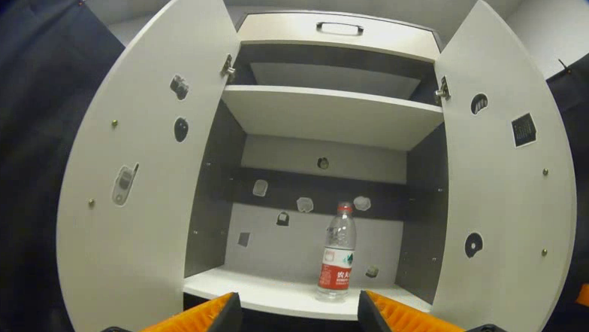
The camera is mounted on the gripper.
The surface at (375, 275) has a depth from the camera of 58 centimetres.
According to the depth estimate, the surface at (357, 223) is 62 centimetres from the camera.
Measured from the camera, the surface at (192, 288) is 37 centimetres away.
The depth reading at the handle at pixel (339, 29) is 49 centimetres.
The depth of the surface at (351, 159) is 67 centimetres.
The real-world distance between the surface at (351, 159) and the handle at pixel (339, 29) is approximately 40 centimetres.
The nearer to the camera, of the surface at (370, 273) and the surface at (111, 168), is the surface at (111, 168).
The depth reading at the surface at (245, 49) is 53 centimetres.
